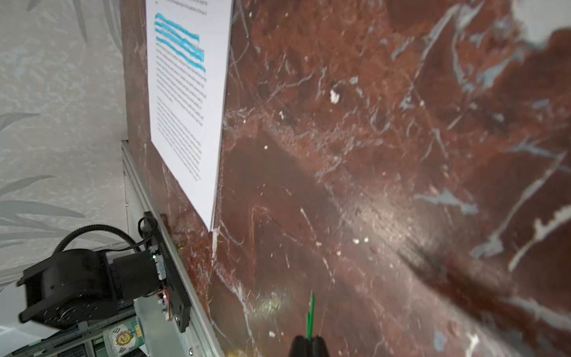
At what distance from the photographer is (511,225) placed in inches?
3.03

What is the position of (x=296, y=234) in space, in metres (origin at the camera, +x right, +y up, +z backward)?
(0.007, -0.033, -0.164)

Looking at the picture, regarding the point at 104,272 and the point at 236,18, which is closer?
the point at 236,18

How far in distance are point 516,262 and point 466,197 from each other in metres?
0.023

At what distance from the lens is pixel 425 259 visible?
0.100 m

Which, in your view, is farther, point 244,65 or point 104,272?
point 104,272

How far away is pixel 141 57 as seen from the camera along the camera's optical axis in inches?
15.58

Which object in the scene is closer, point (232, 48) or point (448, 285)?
point (448, 285)

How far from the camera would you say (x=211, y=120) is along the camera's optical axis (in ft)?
0.787

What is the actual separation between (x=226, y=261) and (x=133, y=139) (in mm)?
373

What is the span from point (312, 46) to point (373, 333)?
5.34 inches

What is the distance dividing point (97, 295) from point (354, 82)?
0.407m

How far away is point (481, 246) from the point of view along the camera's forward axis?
8.4cm

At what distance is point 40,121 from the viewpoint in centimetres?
54.3

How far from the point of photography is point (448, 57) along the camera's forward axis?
0.088m

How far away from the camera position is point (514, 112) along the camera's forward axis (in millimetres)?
74

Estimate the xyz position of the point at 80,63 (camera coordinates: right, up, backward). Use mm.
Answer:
(-368, 191, -529)
